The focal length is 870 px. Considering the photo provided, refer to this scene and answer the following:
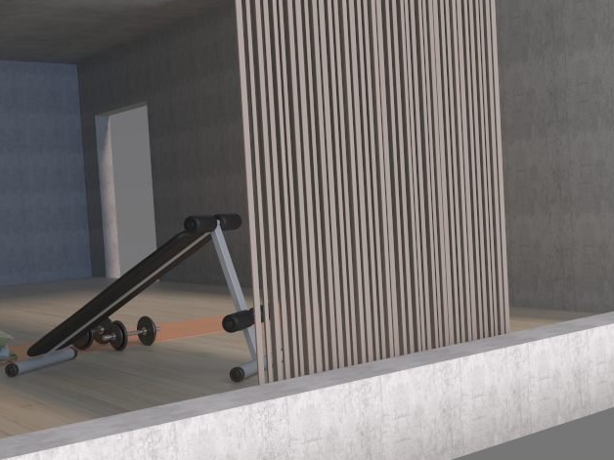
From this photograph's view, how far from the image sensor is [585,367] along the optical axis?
3.08 m

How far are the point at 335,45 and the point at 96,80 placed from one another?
879cm

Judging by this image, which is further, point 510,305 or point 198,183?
point 198,183

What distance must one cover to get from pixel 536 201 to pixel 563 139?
450mm

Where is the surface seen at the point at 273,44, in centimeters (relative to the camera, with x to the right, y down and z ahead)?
(-10, -55, 256)

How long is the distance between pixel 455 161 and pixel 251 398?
1.18 meters

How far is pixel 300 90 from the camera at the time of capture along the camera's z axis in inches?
102

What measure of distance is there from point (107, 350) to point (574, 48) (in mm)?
3350

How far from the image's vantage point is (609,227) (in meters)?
5.21

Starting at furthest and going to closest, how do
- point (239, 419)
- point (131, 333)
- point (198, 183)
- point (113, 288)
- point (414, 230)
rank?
point (198, 183), point (131, 333), point (113, 288), point (414, 230), point (239, 419)

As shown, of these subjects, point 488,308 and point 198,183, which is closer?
point 488,308

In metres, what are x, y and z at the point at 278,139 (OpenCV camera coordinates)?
(-0.09, -0.27, 2.58)

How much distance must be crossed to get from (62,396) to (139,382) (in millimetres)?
358

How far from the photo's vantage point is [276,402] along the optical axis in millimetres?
2269

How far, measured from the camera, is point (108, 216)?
438 inches

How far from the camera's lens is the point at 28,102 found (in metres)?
11.0

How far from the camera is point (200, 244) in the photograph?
4.26 m

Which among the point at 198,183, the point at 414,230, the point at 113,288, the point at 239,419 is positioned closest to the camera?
the point at 239,419

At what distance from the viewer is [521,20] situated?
5645 mm

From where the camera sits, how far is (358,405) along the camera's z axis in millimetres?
2439

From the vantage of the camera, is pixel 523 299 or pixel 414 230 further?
pixel 523 299

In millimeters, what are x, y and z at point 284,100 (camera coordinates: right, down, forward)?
(-67, -383, 2571)

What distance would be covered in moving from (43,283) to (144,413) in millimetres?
8895
